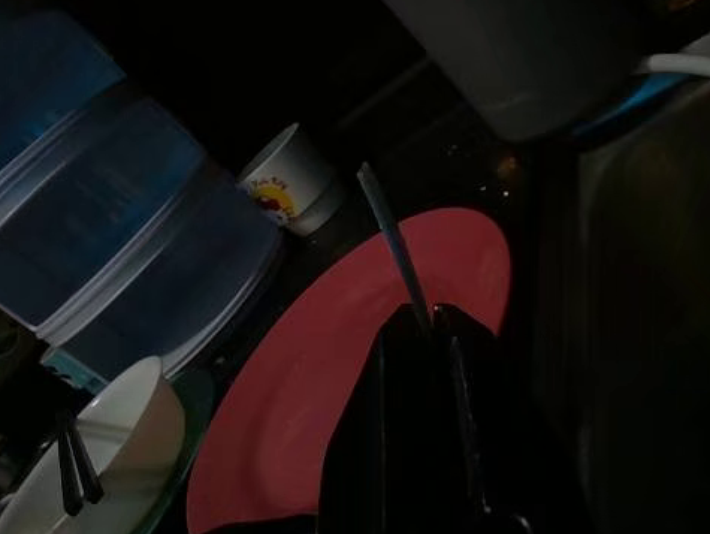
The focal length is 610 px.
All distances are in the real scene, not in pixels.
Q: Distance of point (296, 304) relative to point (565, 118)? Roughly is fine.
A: They're about 21 cm apart.
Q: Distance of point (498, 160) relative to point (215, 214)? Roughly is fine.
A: They're about 27 cm apart.
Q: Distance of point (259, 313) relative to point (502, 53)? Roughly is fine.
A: They're about 30 cm apart.
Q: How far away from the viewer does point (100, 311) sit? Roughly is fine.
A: The depth is 51 cm.
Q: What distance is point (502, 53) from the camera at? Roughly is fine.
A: It's 33 cm away.
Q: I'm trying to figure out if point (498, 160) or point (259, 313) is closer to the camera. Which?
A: Closer: point (498, 160)
